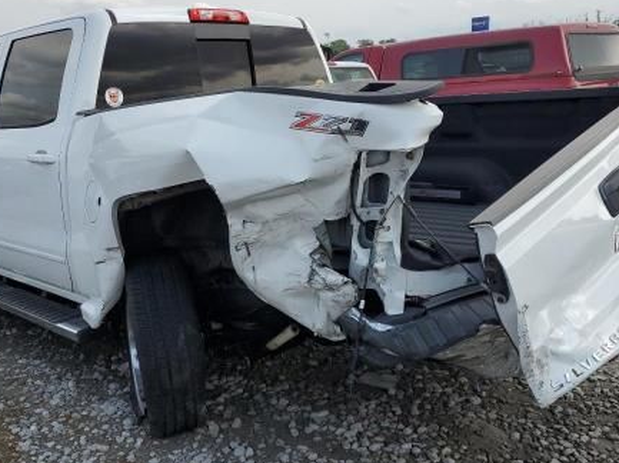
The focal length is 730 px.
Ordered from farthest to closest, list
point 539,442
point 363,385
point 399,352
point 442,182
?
1. point 442,182
2. point 363,385
3. point 539,442
4. point 399,352

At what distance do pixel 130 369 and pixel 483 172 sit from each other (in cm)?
247

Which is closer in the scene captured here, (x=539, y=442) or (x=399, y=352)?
(x=399, y=352)

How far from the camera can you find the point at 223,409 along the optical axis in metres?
3.81

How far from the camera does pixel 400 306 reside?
290 centimetres

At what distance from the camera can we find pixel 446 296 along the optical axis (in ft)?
9.63

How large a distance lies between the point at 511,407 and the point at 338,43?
2230 centimetres

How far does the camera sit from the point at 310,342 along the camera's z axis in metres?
4.43

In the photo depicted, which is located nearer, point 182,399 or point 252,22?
point 182,399

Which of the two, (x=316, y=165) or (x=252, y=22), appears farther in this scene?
(x=252, y=22)

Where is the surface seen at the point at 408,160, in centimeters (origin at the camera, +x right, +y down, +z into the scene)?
(39, -28, 289)

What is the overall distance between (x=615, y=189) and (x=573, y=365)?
77cm

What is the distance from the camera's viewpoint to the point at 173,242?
12.1ft

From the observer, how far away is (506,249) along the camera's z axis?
7.89 feet

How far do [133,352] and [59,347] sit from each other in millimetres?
1566

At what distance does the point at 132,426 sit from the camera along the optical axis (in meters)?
3.69

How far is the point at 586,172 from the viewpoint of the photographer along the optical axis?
279cm

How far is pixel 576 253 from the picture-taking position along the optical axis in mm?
2657

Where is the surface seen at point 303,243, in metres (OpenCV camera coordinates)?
(-0.02, 0.05, 2.97)

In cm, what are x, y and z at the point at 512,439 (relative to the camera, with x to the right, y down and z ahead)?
(94, 97, 340)

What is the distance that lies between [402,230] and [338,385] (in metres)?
1.36

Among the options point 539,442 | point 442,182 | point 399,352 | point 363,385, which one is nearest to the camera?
point 399,352

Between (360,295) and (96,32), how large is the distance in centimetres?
203
